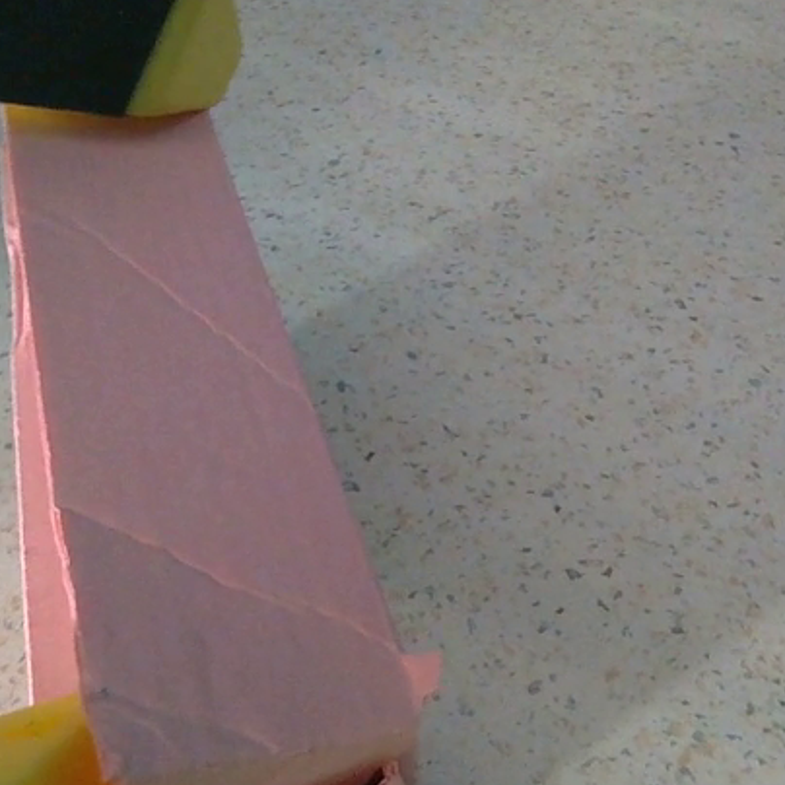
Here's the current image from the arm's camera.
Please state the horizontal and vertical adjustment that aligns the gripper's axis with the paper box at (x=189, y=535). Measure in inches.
1.4 in left, 0.8 in up
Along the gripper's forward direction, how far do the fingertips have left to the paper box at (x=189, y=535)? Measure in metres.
0.011 m
